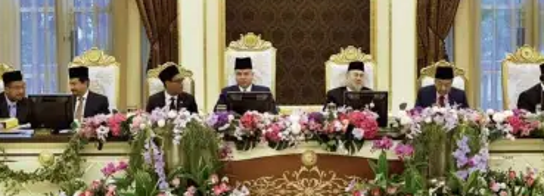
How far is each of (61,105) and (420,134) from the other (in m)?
2.30

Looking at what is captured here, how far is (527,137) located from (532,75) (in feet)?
6.43

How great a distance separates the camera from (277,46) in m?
9.57

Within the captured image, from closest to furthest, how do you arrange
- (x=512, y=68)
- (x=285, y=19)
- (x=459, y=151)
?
(x=459, y=151), (x=512, y=68), (x=285, y=19)

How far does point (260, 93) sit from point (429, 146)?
3.85 feet

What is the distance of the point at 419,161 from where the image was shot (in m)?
6.02

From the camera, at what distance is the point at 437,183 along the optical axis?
231 inches

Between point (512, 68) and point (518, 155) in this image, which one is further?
point (512, 68)

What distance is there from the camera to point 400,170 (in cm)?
616

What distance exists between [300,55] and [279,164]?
3485 millimetres

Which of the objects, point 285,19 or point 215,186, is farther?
point 285,19

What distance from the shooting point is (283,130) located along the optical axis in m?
6.08

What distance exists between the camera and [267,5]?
956cm

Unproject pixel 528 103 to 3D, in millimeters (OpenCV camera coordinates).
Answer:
(1958, 45, 7672)

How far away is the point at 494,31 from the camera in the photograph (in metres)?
9.63

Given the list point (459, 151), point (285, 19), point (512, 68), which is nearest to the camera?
point (459, 151)

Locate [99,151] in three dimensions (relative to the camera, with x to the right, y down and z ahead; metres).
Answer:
(-1.07, 0.33, 6.32)

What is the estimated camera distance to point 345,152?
6.17 meters

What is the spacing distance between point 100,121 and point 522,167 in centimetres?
263

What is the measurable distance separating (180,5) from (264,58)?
1.30 m

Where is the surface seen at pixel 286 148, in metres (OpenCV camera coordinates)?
(0.09, 0.30, 6.14)

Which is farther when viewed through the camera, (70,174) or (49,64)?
(49,64)

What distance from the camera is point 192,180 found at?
5.96 meters
